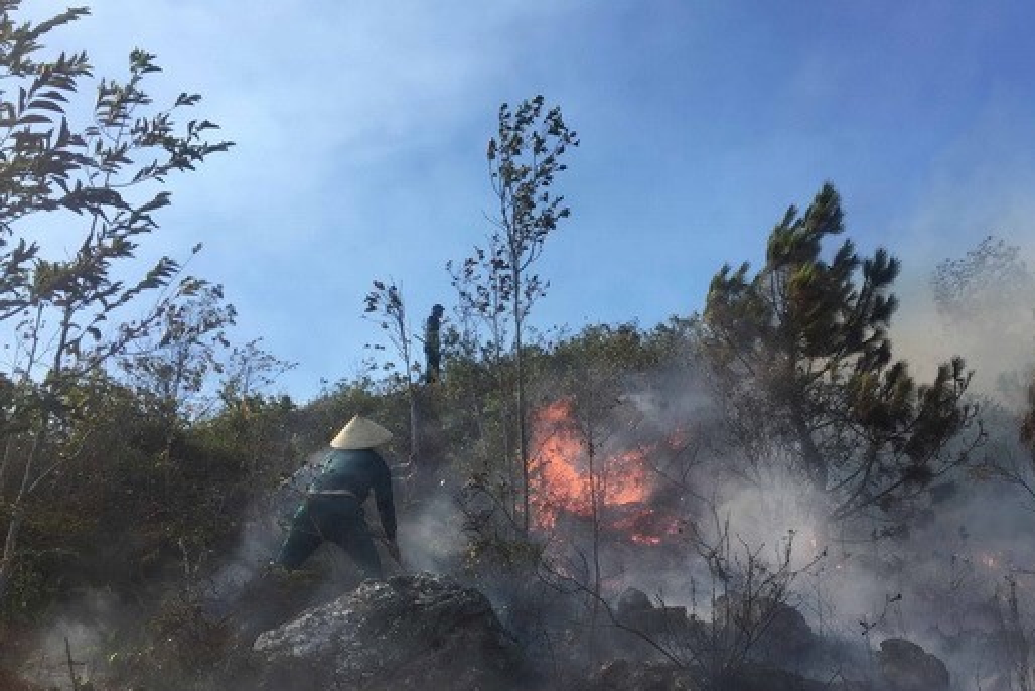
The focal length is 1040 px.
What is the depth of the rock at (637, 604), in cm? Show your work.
Opposite edges: (615, 607), (654, 607)
Real size ≈ 31.9 cm
Size in the image = 654 - 615 = 39 px
Depth = focal length · real size / size in the image = 1040 · 31.9 / 39 = 850.7 cm
